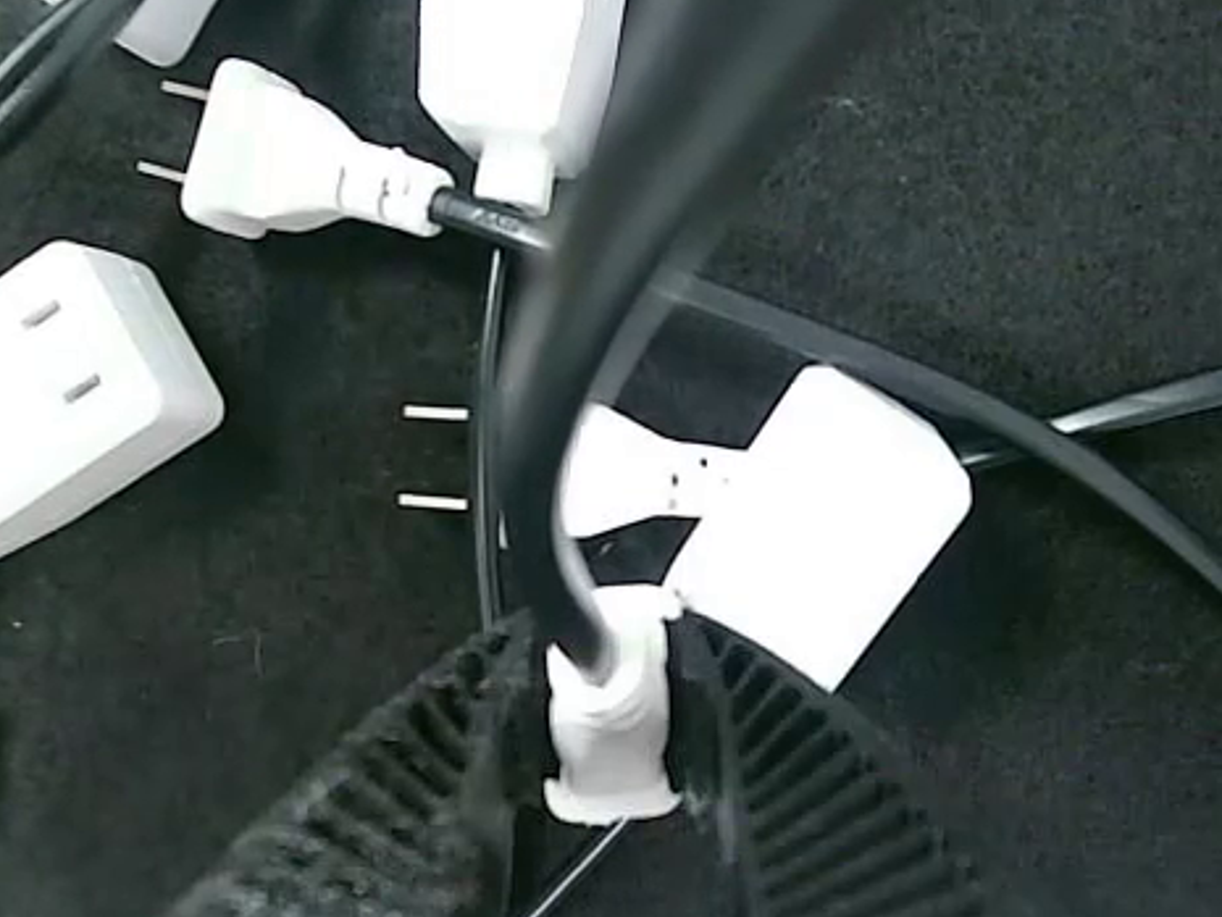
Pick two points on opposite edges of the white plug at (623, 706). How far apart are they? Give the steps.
Actual span: about 1.2 cm
Edge pixels: (550, 706), (668, 706)
Span in pixels = 668 - 550 = 118 px
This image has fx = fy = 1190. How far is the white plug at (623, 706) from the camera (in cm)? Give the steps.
Distance = focal length * actual span / span in pixels = 1190 * 1.2 / 118 = 12.1 cm
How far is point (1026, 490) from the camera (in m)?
0.163
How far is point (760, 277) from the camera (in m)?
0.171
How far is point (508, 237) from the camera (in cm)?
15.8
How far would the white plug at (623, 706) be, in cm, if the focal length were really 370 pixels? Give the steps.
Distance = focal length * actual span / span in pixels = 370 * 1.2 / 118 = 3.8 cm
